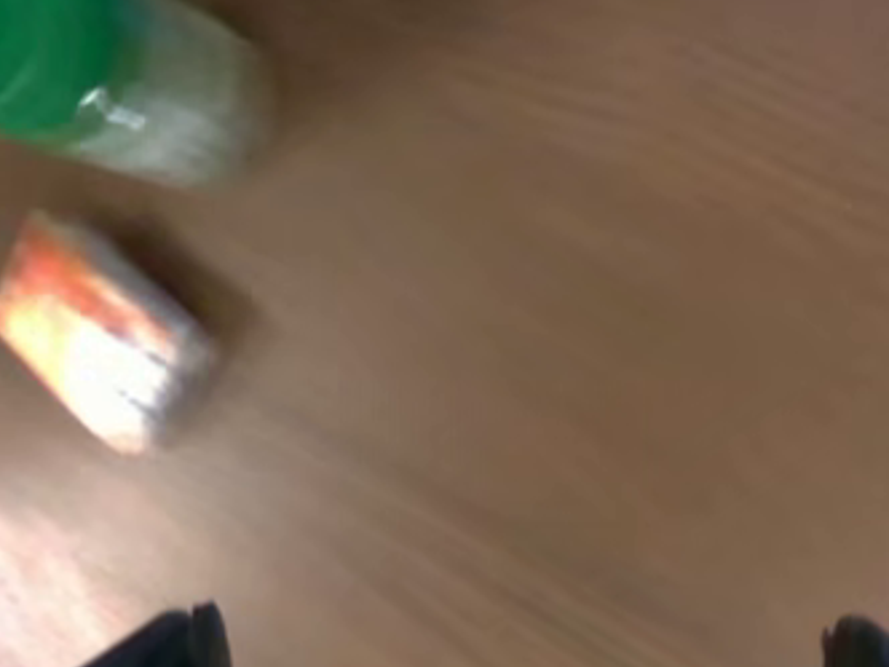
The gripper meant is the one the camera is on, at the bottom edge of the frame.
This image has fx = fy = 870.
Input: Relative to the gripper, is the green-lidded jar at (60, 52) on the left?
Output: Yep
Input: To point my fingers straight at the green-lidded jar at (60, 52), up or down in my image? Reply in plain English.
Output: Direction: up.
